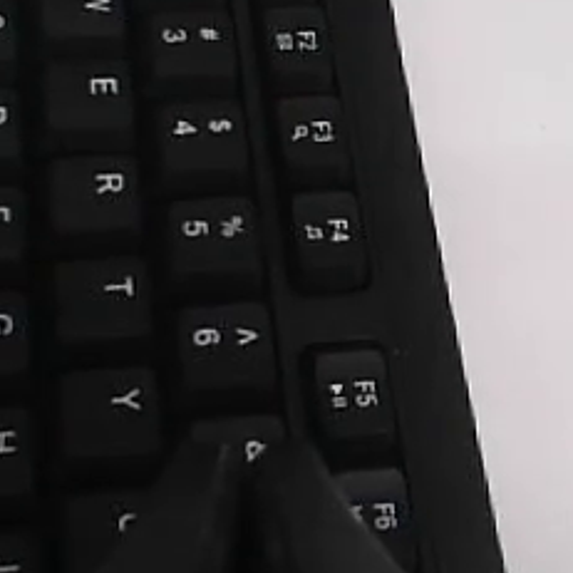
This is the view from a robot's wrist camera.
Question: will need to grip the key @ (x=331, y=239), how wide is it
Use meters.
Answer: 0.012

